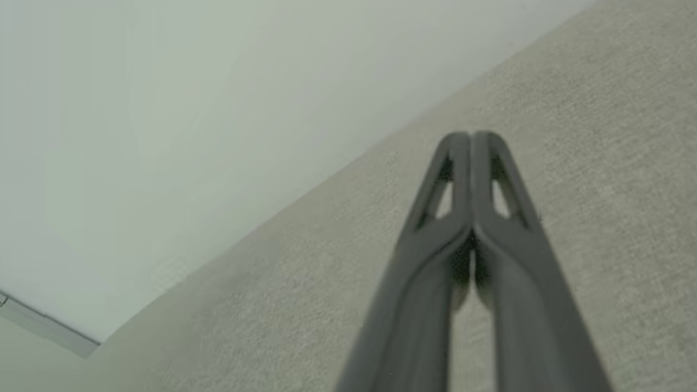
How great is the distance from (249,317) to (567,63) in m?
0.298

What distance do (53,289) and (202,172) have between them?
41.9 centimetres

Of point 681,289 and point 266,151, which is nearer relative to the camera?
point 681,289

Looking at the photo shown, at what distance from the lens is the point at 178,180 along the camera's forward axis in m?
0.829

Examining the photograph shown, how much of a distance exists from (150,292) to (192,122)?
0.382 meters

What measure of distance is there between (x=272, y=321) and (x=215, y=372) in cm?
5.5

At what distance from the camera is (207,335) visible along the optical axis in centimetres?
48.4

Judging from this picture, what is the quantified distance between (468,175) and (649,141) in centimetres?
19.0

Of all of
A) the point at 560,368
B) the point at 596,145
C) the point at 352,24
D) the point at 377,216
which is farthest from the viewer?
the point at 352,24

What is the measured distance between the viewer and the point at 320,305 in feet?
1.218

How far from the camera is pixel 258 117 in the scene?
0.730 m

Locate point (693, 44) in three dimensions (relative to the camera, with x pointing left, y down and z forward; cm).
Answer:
(-18.2, -7.9, 25.1)

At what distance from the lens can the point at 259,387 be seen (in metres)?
0.364

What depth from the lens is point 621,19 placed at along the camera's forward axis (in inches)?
12.89

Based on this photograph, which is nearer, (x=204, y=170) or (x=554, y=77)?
(x=554, y=77)

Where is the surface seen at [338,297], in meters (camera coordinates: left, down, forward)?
(0.005, 0.063, 0.361)

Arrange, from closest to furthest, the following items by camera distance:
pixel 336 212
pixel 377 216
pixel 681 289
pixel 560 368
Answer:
pixel 560 368
pixel 681 289
pixel 377 216
pixel 336 212

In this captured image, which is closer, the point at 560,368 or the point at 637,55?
the point at 560,368

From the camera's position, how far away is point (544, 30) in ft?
1.878

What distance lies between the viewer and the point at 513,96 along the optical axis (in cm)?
36.5

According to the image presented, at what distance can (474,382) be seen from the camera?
9.17 inches

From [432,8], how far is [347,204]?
10.65 inches

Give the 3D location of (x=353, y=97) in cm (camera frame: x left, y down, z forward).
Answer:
(-0.6, -12.3, 68.2)
